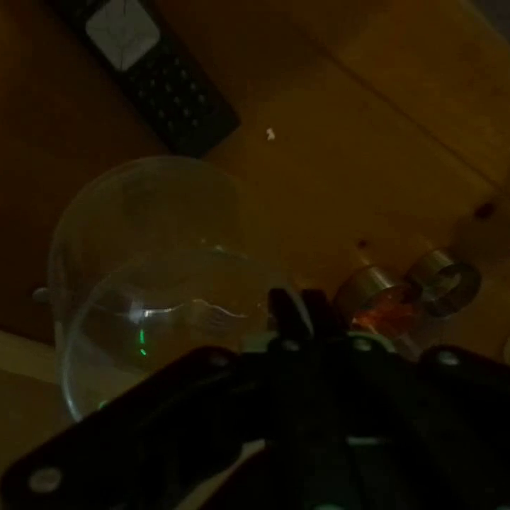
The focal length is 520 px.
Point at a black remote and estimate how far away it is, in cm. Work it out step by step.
Pixel: (121, 29)
Edges: (118, 84), (175, 37)
Apparent span = sqrt((175 - 118)^2 + (84 - 37)^2) = 74 px
True span ≈ 4.4 cm
Distance = focal length * true span / apparent span = 520 * 4.4 / 74 = 30.9 cm
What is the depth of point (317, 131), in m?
0.39
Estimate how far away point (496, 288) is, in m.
0.54
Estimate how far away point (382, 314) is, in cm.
48.0
